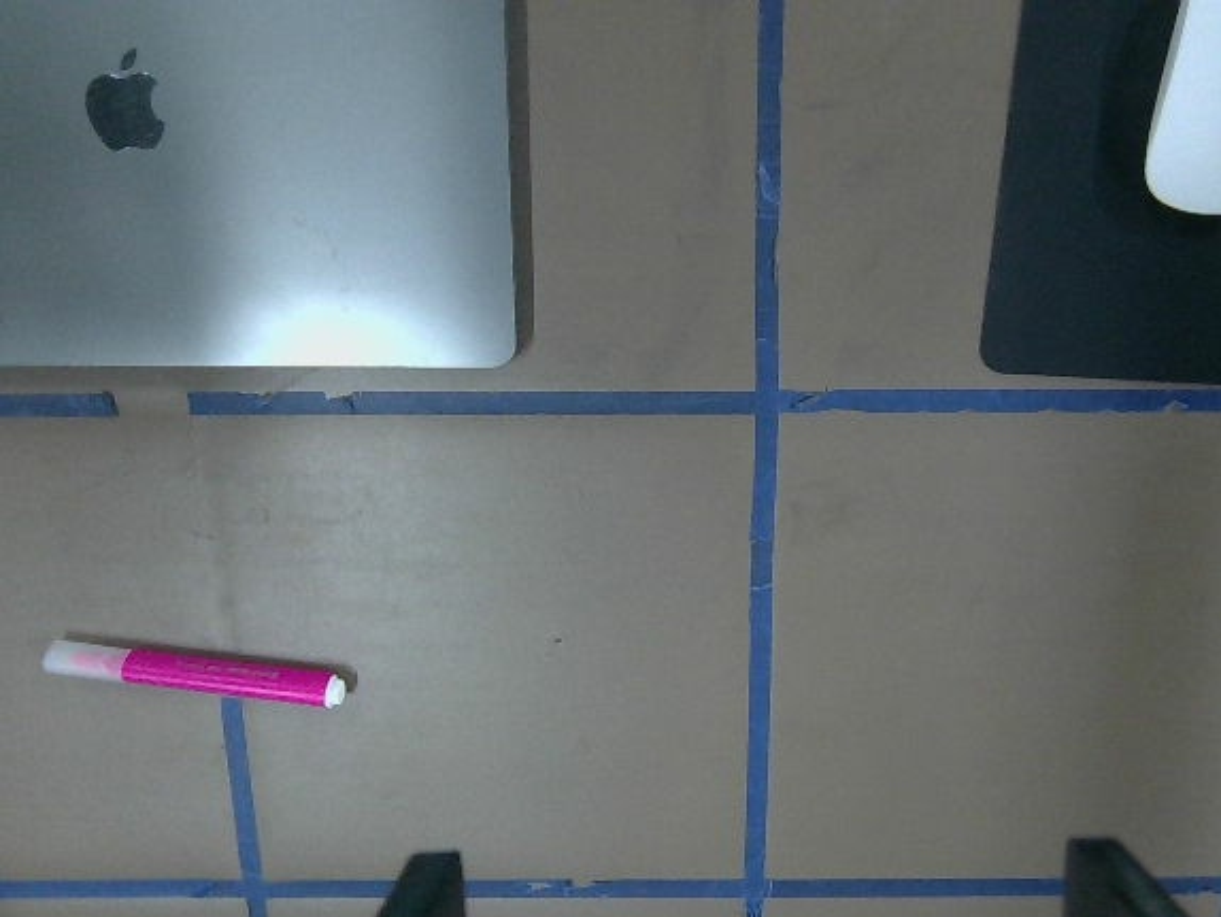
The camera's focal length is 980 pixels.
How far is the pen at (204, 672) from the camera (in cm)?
44.5
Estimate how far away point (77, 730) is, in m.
0.46
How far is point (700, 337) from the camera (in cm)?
42.0
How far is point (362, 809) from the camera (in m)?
0.47
